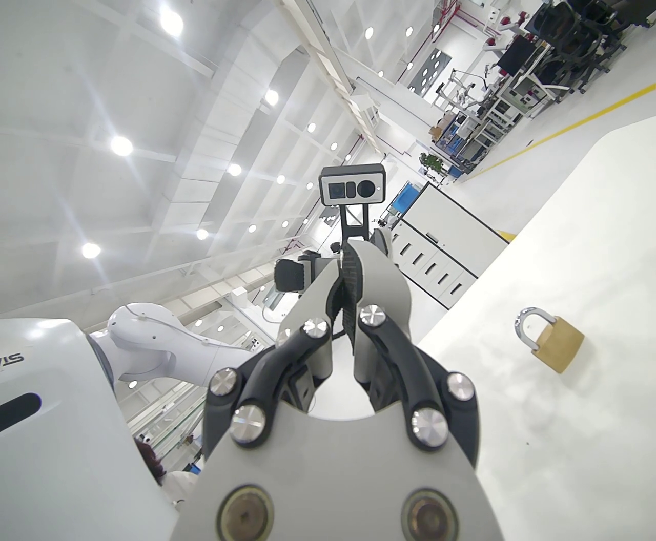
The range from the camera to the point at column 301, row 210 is 6.4 metres.
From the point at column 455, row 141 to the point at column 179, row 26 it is 5.1 metres.
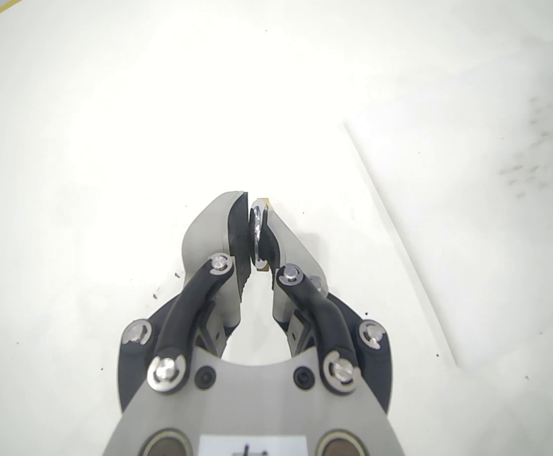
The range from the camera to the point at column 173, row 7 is 0.2 metres.
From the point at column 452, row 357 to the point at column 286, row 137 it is 0.2 metres.
